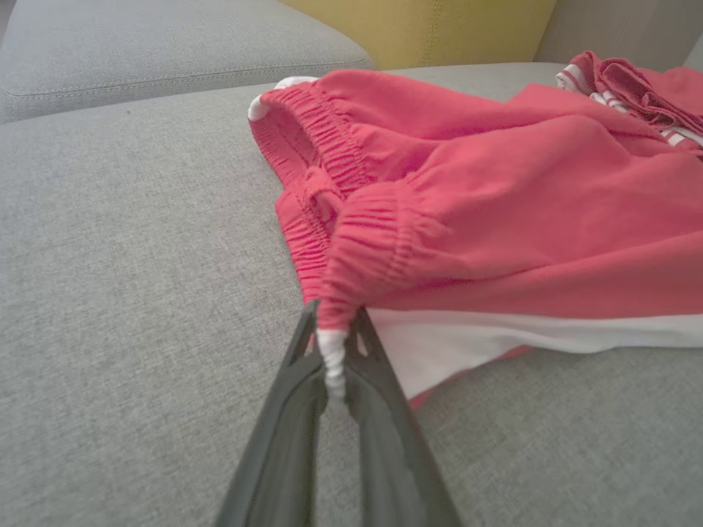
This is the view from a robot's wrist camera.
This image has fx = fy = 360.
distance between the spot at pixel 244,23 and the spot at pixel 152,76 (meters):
0.20
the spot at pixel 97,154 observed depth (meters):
0.21
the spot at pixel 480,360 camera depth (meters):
0.12
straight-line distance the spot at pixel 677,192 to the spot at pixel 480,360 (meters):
0.12
